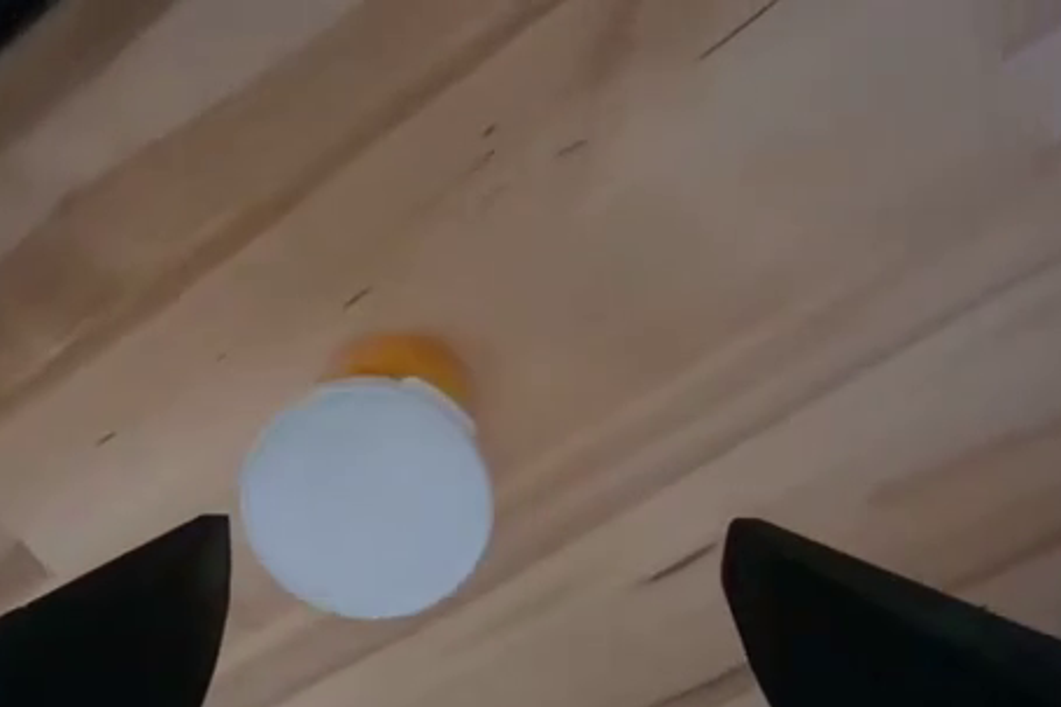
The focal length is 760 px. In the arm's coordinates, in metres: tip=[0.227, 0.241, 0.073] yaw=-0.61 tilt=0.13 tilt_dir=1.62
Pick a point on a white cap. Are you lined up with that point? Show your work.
White cap: pixel (367, 495)
Spot straight below the gripper: (493, 508)
Offset right in the picture ≈ -0.021 m
Offset up in the picture ≈ 0.002 m
Picture right, in the arm's axes = (cos(yaw), sin(yaw)) = (cos(-0.61), sin(-0.61)) = (0.820, -0.573)
Picture up, in the arm's axes = (-sin(yaw), cos(yaw)) = (0.573, 0.820)
Move = offset right × picture right + offset up × picture up = -0.021 × (0.820, -0.573) + 0.002 × (0.573, 0.820) = (-0.016, 0.014) m
Goal = tip + move = (0.227, 0.241) + (-0.016, 0.014) = (0.211, 0.255) m
Distance to move = √((-0.016)² + 0.014²) = 0.021 m
Lined up (within 0.02 m)? 0.021 ≥ 0.02, so no
